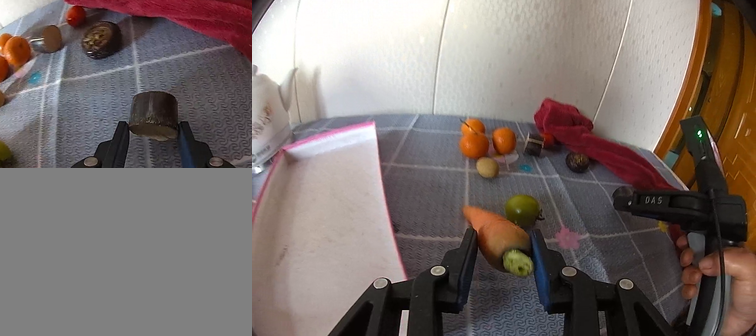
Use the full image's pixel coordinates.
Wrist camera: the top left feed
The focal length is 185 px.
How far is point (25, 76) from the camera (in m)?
0.196
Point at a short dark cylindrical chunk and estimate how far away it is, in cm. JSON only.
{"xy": [154, 115], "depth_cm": 11.1}
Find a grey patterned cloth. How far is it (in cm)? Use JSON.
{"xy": [217, 84], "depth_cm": 15.3}
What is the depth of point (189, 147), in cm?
9.1
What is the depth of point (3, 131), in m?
0.156
